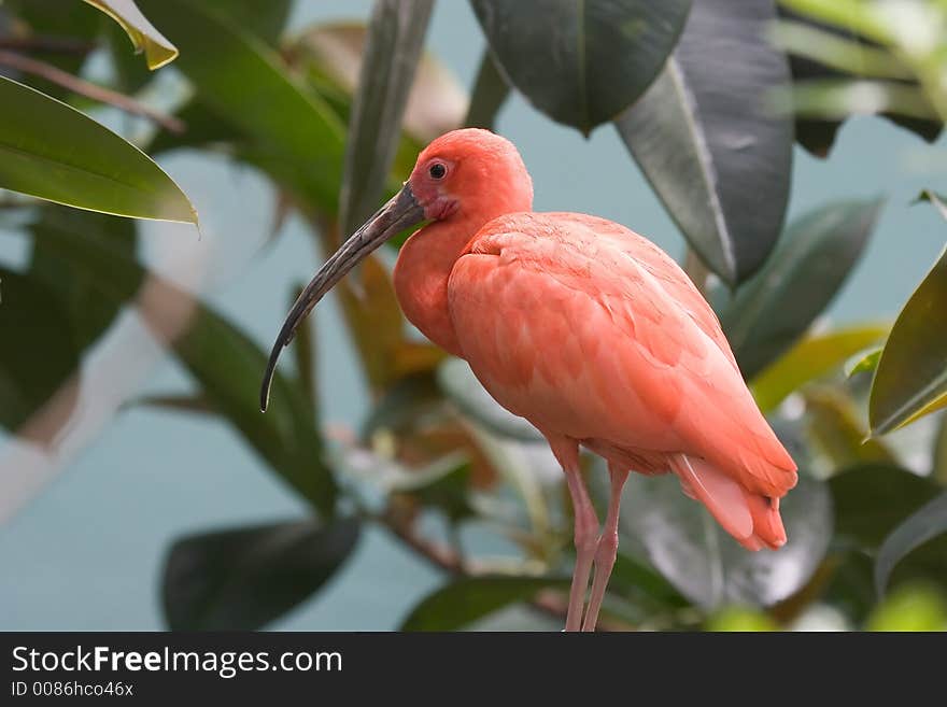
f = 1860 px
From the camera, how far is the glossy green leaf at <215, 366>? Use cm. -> Roughly 118.1 centimeters.
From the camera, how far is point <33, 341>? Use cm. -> Roughly 116.5 centimeters.
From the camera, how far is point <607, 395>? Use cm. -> Roughly 67.0 centimeters.
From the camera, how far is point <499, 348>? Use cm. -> Roughly 68.5 centimeters.
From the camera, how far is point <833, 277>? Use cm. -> Roughly 108.2 centimeters.
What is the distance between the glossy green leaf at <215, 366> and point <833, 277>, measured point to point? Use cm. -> The distance is about 38.9 centimeters.
